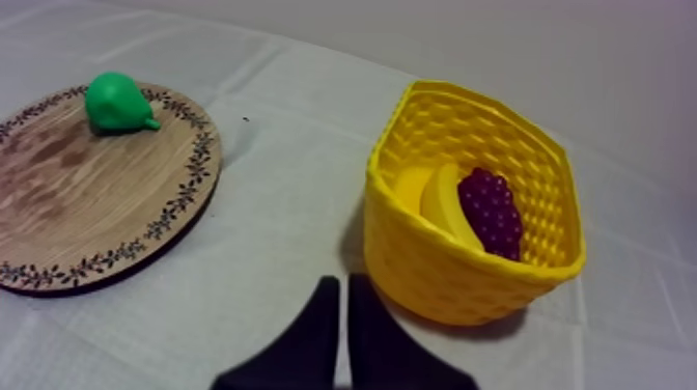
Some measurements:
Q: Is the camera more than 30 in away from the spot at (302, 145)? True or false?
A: False
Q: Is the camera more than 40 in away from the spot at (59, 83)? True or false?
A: False
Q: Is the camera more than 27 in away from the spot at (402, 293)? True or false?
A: False
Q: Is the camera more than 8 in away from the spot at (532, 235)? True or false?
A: True
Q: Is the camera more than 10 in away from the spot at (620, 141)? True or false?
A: True
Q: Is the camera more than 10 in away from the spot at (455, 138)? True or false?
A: True
